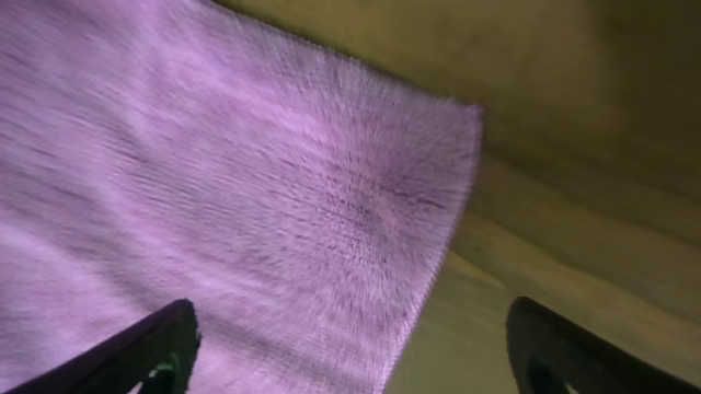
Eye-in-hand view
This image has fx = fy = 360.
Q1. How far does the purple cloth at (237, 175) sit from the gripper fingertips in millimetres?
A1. About 91 millimeters straight-line.

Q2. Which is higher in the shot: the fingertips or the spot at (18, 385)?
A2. The fingertips are higher in the shot.

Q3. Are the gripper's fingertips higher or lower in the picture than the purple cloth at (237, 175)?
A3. In the picture, the gripper's fingertips appear lower than the purple cloth at (237, 175).

